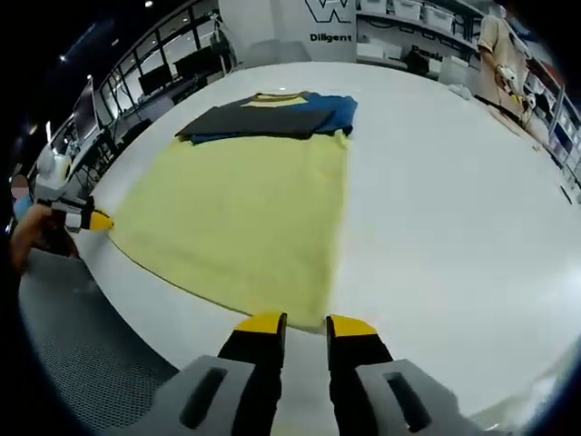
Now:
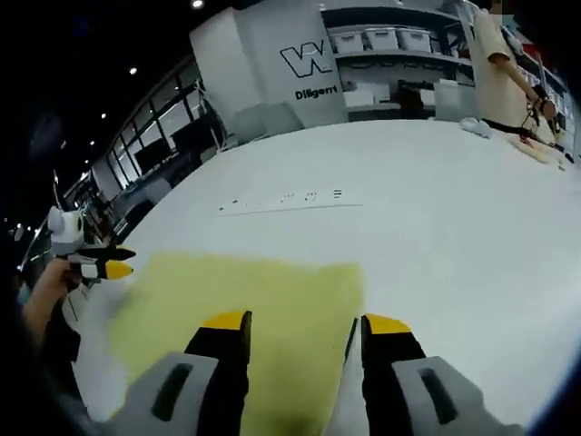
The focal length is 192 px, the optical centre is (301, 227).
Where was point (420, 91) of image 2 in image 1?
[430, 59]
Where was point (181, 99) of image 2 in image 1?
[190, 29]
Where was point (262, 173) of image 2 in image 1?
[291, 77]
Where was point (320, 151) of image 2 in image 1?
[334, 72]
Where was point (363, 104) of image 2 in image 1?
[373, 55]
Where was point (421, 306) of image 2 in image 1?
[388, 118]
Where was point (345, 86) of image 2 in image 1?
[359, 38]
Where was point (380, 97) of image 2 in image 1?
[390, 55]
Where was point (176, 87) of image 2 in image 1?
[185, 19]
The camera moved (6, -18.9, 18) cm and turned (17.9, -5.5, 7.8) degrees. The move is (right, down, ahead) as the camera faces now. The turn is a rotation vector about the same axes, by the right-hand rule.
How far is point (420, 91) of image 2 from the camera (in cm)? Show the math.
In image 1: (430, 59)
Lens distortion: too large to triangulate
Depth: about 123.1 cm
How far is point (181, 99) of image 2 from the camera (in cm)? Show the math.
In image 1: (190, 29)
Lens distortion: too large to triangulate
Depth: about 244.7 cm
